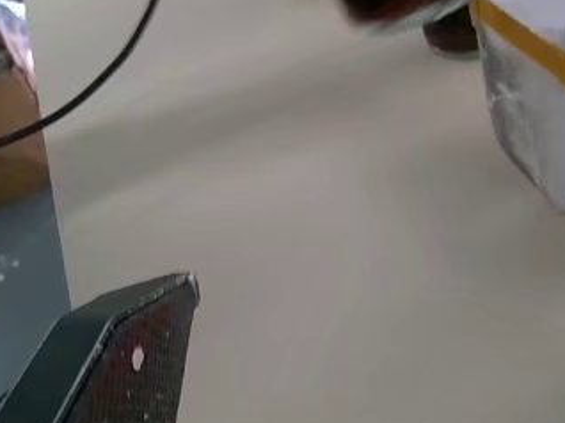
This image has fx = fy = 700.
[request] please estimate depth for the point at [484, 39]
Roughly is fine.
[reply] 33 cm
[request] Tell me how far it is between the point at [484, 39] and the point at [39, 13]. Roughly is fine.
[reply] 47 cm
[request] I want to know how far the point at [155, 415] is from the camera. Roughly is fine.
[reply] 8 cm
